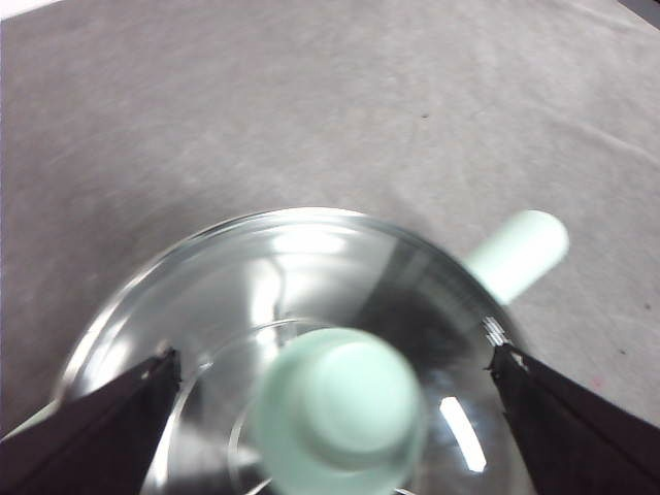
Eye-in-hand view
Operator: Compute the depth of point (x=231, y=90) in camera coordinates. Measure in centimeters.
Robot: about 39.6 cm
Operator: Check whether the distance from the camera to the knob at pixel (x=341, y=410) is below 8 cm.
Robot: no
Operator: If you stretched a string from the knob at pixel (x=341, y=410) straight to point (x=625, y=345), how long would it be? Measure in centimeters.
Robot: about 32.5 cm
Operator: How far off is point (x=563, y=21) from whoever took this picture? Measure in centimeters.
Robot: about 54.5 cm
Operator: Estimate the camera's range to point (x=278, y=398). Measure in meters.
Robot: about 0.122 m
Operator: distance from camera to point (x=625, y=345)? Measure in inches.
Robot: about 13.9 in
